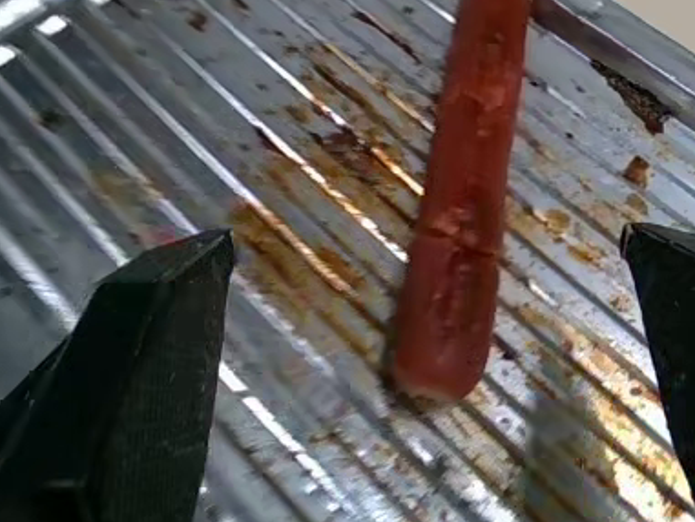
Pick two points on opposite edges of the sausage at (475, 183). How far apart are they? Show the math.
True size ≈ 1.6 cm
Endpoints: (426, 176), (506, 189)
Size in pixels = sqrt((506 - 426)^2 + (189 - 176)^2) = 81 px
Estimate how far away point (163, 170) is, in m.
0.149
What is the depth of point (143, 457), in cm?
6.6
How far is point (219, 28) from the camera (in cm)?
17.2
